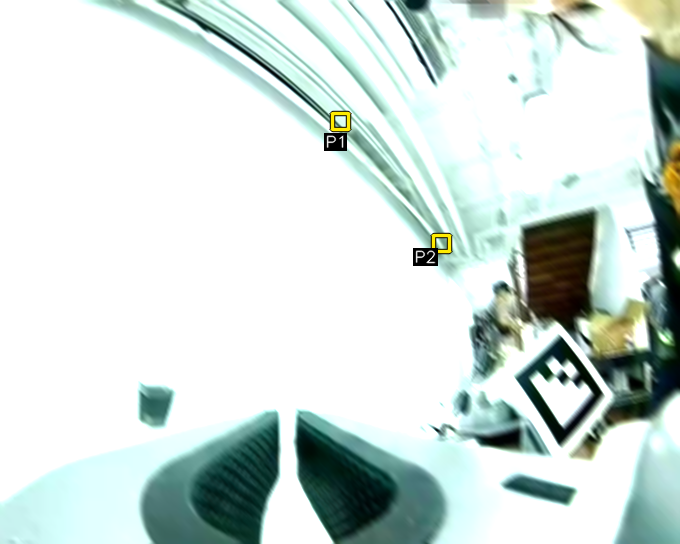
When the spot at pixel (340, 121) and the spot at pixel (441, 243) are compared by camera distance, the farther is the spot at pixel (441, 243).
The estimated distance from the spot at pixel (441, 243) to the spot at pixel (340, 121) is 2.41m.
